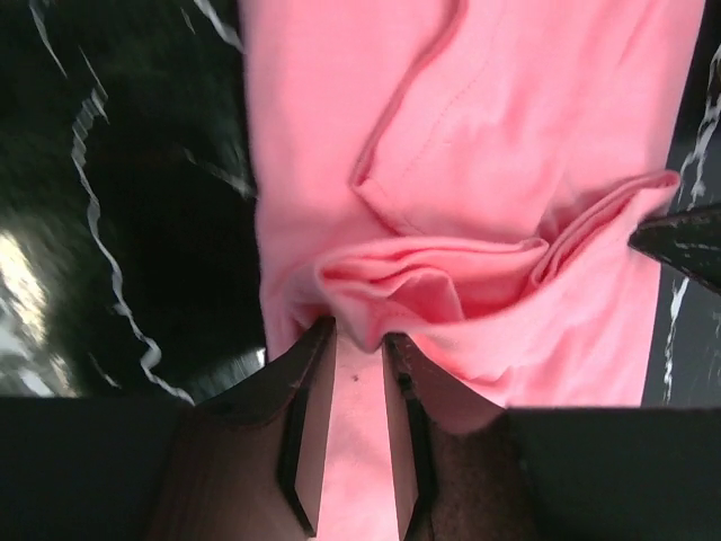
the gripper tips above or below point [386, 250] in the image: below
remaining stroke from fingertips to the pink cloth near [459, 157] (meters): 0.051
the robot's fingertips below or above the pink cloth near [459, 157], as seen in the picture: below
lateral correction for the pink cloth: right
